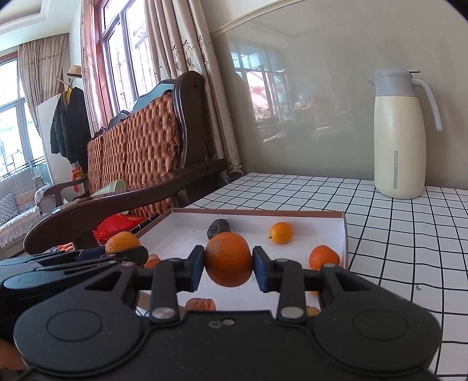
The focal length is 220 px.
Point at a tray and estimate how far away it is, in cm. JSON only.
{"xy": [173, 234], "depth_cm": 42.9}
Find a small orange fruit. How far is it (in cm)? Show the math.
Location: (280, 233)
Edges: (268, 232), (293, 232)
Span in the image = 293 - 268 = 25 px
Physical span: about 3.8 cm
Depth = focal length * physical span / span in the image = 220 * 3.8 / 25 = 33.4 cm
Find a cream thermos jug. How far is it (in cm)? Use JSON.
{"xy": [398, 122], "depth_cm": 31.4}
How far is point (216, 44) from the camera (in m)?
0.668
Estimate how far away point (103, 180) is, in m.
1.307
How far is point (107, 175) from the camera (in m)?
1.243
